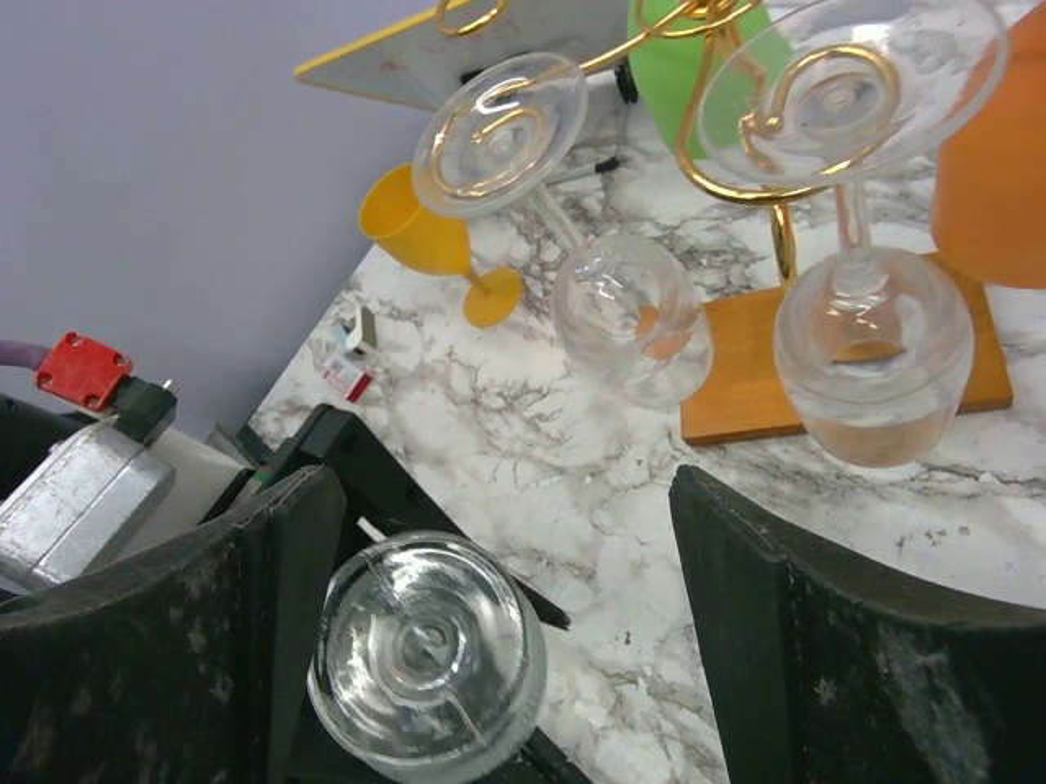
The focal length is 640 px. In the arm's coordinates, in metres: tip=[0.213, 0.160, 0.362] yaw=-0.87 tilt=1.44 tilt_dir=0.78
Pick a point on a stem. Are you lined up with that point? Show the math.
Stem: at (567, 236)
Where the gripper would land if lowered straight down: (787, 671)
Gap right in the image: about -0.004 m
Gap up in the image: about 0.127 m
Image right, in the arm's axes = (cos(yaw), sin(yaw)) = (cos(-0.87), sin(-0.87)) = (0.645, -0.764)
Image up, in the arm's axes = (-sin(yaw), cos(yaw)) = (0.764, 0.645)
Move = gap right * image right + gap up * image up = -0.004 * (0.645, -0.764) + 0.127 * (0.764, 0.645) = (0.094, 0.085) m
Goal = tip + move = (0.213, 0.160) + (0.094, 0.085) = (0.307, 0.245) m
Distance to move = sqrt(0.094^2 + 0.085^2) = 0.127 m
Lined up (within 0.02 m)? 0.127 >= 0.02, so no
